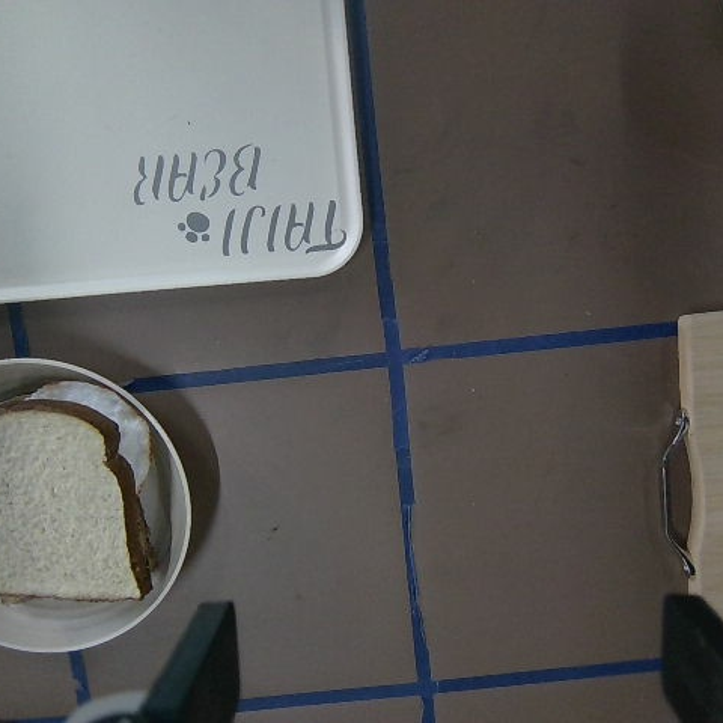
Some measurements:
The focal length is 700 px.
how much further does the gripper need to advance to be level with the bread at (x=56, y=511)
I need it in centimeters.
27.0 cm
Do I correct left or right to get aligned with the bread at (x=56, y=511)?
Left
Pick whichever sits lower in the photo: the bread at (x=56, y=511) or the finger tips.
The finger tips
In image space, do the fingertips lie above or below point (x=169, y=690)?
Above
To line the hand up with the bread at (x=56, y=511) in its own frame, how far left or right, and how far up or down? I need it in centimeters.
22.3 cm to the left / 6.6 cm down
